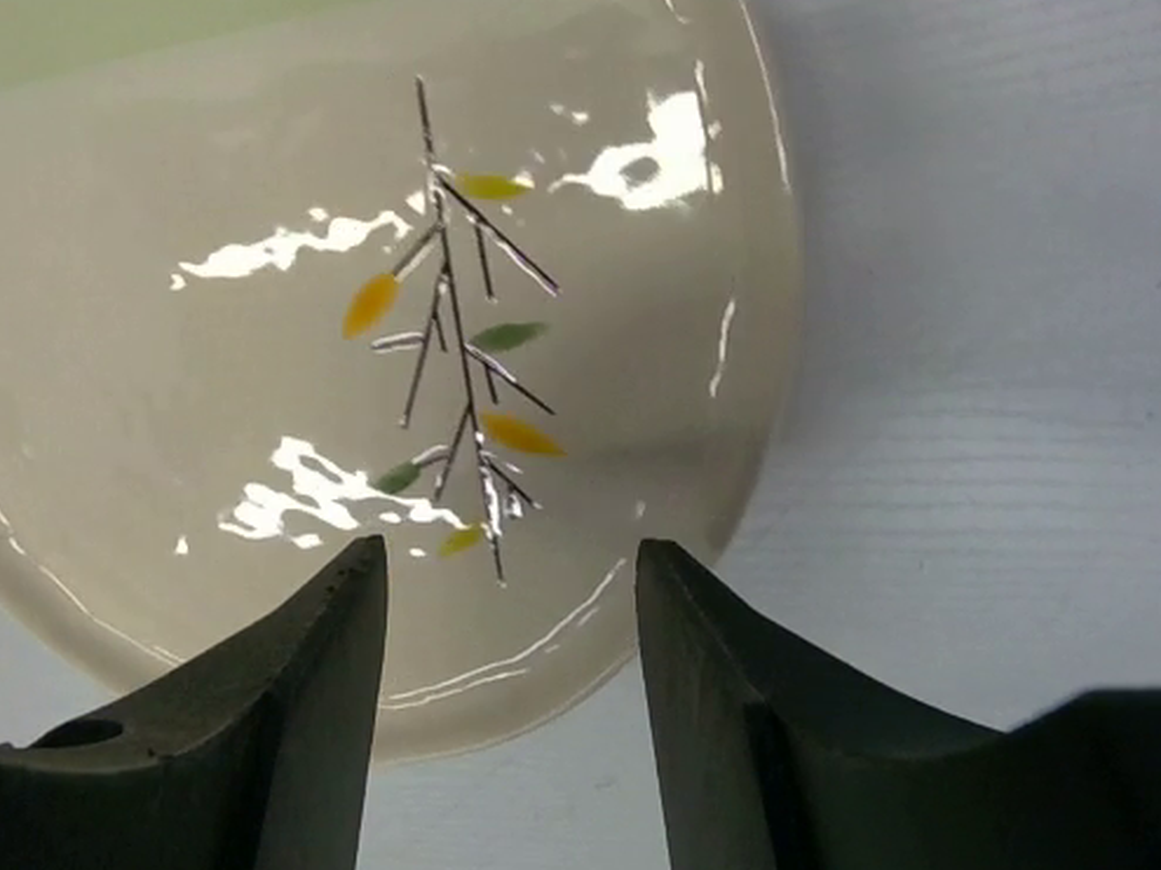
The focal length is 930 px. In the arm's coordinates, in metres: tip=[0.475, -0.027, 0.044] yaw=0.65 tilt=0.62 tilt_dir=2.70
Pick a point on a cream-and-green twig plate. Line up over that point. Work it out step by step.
Cream-and-green twig plate: at (226, 322)
Spot straight below the gripper: (561, 491)
Offset right in the picture: about -0.073 m
Offset up in the picture: about 0.029 m
Picture right, in the arm's axes = (cos(yaw), sin(yaw)) = (cos(0.65), sin(0.65)) = (0.796, 0.605)
Picture up, in the arm's axes = (-sin(yaw), cos(yaw)) = (-0.605, 0.796)
Move = offset right * picture right + offset up * picture up = -0.073 * (0.796, 0.605) + 0.029 * (-0.605, 0.796) = (-0.076, -0.021) m
Goal = tip + move = (0.475, -0.027) + (-0.076, -0.021) = (0.399, -0.048) m
Distance to move = sqrt((-0.076)^2 + (-0.021)^2) = 0.079 m
Lined up to begin with (within 0.02 m)? 0.079 >= 0.02, so no
